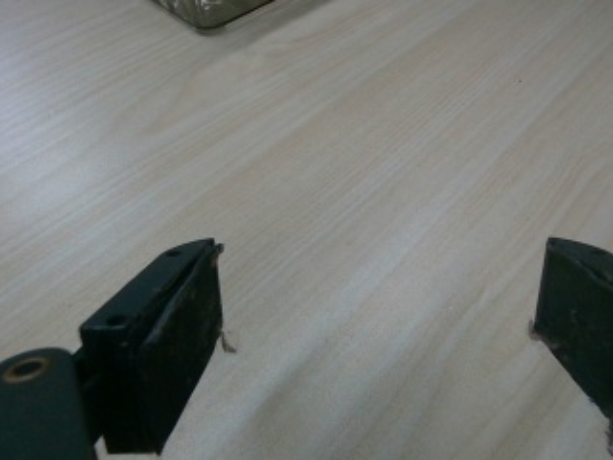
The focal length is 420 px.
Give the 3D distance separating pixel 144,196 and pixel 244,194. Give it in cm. Around 4 centimetres, point to point.
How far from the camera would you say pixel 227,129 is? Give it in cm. Pixel 227,129 sits about 20 centimetres away.
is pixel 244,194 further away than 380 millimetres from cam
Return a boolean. false
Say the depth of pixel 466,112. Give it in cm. 19 centimetres, roughly.
